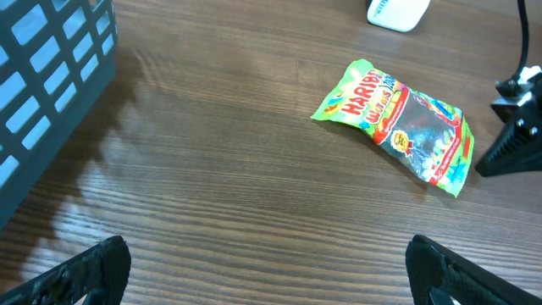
* **point (51, 252) z-depth:** 8.2 inches.
* **point (140, 225) range from camera:** 9.1 inches.
* **point (168, 96) distance to camera:** 12.0 inches.
* **point (131, 66) depth:** 12.4 inches.
* **nearer the camera, point (297, 35) or point (353, 184):** Point (353, 184).
* **point (423, 135) camera depth:** 12.1 inches.
* **Euclidean point (140, 225)–point (131, 66):** 7.5 inches.
